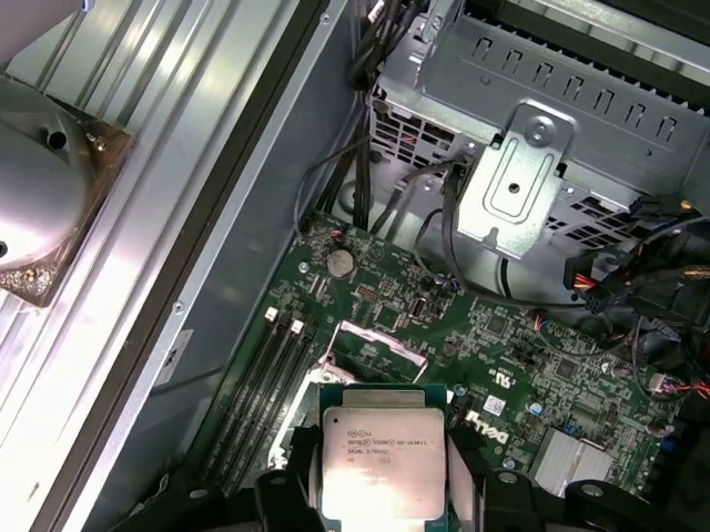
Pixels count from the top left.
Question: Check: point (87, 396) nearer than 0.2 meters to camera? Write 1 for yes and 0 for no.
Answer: 0

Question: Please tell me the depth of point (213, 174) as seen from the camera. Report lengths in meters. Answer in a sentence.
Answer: Its depth is about 0.182 meters.

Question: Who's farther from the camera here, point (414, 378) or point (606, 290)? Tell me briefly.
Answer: Probably point (414, 378).

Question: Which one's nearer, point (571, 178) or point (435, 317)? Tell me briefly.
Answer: Should be point (571, 178).

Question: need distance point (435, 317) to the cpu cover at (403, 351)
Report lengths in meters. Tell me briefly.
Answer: Looks like 0.034 meters.

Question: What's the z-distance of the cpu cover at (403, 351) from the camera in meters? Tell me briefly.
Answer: Close to 0.320 meters.

